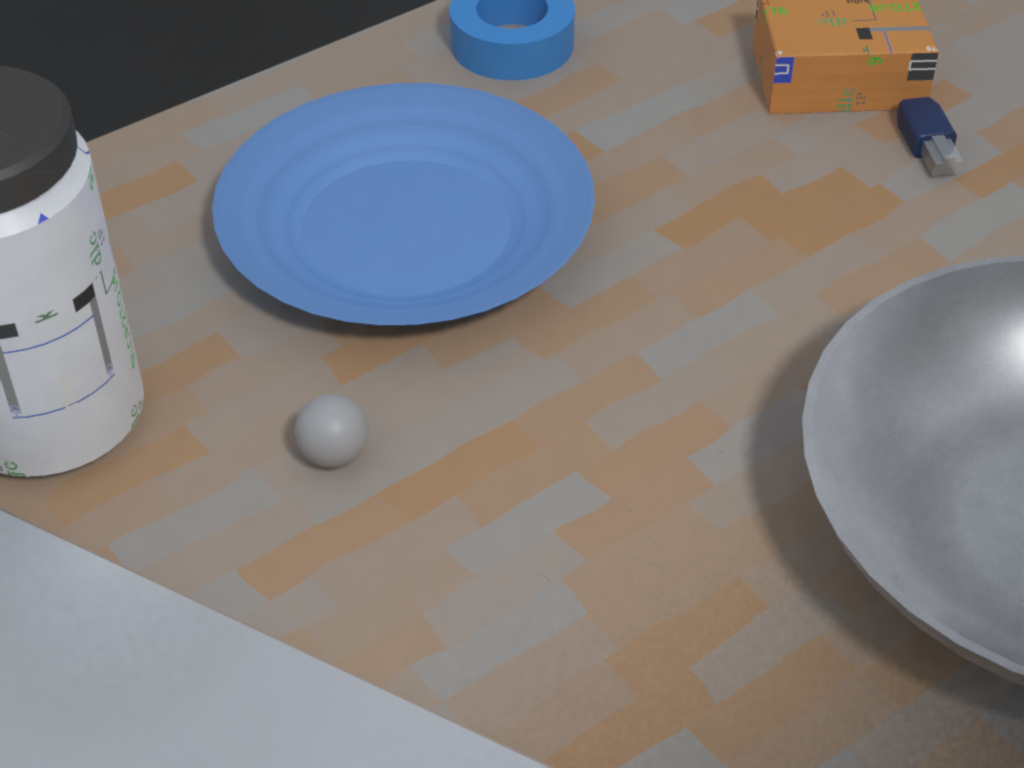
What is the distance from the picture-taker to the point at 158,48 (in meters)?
2.041

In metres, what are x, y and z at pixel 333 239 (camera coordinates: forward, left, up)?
(0.658, 0.070, 0.056)

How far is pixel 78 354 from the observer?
543mm

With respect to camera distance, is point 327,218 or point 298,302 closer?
point 298,302

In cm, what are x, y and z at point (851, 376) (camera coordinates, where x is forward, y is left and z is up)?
(56.7, -11.4, 0.3)

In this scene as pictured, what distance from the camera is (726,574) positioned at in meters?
0.546

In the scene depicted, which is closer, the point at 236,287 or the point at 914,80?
the point at 236,287

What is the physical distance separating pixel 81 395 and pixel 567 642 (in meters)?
0.178

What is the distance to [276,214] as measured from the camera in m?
0.661

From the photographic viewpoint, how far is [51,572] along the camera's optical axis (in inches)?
20.98

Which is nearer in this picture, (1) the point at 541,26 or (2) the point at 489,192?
(2) the point at 489,192

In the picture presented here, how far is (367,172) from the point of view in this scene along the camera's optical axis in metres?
0.688

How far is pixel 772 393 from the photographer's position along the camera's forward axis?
0.604 meters

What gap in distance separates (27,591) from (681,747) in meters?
0.208

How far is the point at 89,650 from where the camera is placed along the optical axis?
51.2cm

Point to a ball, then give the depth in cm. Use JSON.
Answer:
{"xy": [331, 430], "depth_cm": 56.2}

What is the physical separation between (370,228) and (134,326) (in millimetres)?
100

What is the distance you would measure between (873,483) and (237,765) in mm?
224
